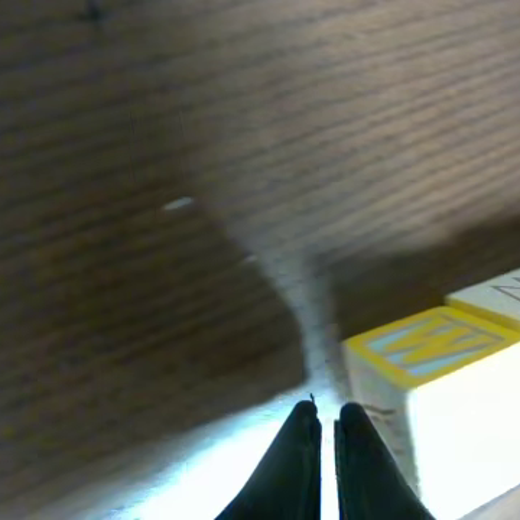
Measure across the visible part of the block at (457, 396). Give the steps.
Physical size ≈ 4.0 cm
Edges: (412, 316), (509, 487)
Size in pixels = √((509 - 412)² + (487 - 316)²) = 197 px
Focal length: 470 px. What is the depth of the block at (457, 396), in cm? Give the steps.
Distance from the camera = focal length × physical size / size in pixels = 470 × 4.0 / 197 = 9.5 cm
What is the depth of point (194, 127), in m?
0.090
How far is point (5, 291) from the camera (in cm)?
8.1
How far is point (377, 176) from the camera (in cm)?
10.7
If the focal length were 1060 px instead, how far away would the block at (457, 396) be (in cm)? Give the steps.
Distance from the camera = focal length × physical size / size in pixels = 1060 × 4.0 / 197 = 21.5 cm
